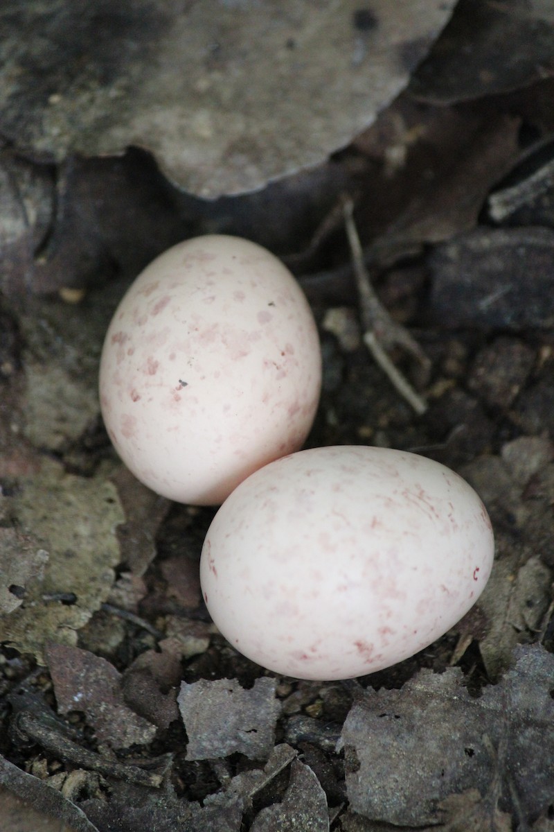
- The decaying leaf fragment at column 95, row 695 — how wide is it in reality in mm? Return JSON.
- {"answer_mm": 6}
- Set the gripper width for the speckled egg at column 345, row 561: how wide is it in mm? Return JSON.
- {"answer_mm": 20}
- Roughly how long would you say the decaying leaf fragment at column 95, row 695 is in mm? Return JSON.
- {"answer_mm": 13}
- Tell me the distance from the viewpoint to the dry plant debris at column 229, row 718. (in mm) Return JSON.
- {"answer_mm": 94}
- how far is it the dry plant debris at column 229, row 718 to the decaying leaf fragment at column 95, row 695
(in mm) Return JSON.
- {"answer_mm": 12}
